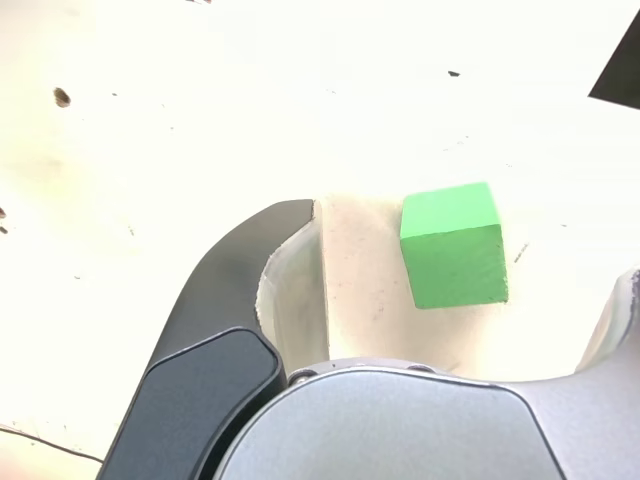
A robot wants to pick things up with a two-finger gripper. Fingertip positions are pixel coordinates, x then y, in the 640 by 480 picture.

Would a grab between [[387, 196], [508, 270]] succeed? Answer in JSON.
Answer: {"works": true}

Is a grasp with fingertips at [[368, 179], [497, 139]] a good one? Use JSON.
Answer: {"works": false, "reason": "misses"}

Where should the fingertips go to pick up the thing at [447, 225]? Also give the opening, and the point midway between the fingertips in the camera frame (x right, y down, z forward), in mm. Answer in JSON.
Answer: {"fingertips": [[386, 244], [521, 223]], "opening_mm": 62, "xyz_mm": [64, -3, 186]}

